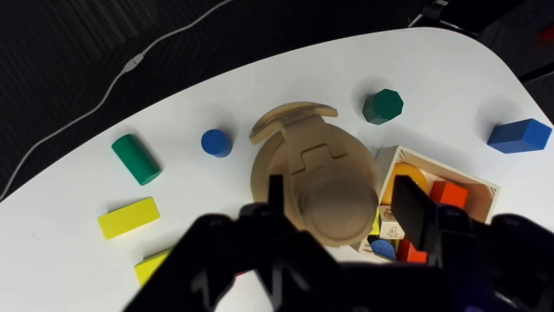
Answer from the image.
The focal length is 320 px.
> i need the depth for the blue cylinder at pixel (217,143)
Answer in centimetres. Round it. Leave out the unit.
36
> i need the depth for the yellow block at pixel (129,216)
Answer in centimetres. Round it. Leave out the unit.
40
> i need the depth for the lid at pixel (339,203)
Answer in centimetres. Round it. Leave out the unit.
16
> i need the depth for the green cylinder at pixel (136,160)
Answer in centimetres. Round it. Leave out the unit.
39
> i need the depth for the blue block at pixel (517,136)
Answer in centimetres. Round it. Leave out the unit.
39
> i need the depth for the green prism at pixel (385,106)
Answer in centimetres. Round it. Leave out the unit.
39
